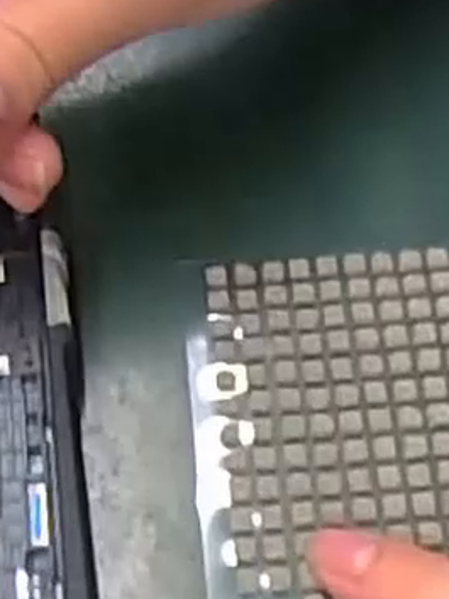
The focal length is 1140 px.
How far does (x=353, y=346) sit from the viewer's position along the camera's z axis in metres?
0.241

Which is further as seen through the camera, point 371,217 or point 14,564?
point 371,217

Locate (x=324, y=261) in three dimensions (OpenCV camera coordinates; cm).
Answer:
(2.1, -0.8, 24.8)

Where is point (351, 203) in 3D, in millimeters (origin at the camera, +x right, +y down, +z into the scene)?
(28, -22, 257)

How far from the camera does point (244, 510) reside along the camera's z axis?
22.5 centimetres

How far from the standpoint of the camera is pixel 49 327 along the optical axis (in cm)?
22.2

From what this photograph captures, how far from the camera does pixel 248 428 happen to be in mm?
232

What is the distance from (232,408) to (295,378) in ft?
0.048

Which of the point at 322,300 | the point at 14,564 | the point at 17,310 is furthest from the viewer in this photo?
the point at 322,300

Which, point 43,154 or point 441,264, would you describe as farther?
point 441,264

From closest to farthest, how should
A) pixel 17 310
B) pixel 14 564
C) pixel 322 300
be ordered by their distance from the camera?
pixel 14 564 < pixel 17 310 < pixel 322 300

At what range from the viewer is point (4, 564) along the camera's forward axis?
0.195m

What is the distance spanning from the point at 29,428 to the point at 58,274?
3.5 centimetres

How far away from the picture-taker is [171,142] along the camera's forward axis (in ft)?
0.855

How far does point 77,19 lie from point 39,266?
0.055 m

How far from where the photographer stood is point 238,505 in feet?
0.739

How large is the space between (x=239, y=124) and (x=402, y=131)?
0.124 ft

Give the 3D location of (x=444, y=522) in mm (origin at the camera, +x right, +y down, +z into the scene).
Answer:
(42, 43, 224)

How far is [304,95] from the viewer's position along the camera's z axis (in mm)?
267

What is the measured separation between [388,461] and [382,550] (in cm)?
2.2

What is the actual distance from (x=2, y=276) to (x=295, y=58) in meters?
0.093

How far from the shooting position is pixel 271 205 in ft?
0.843

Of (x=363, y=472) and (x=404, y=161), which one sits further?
(x=404, y=161)
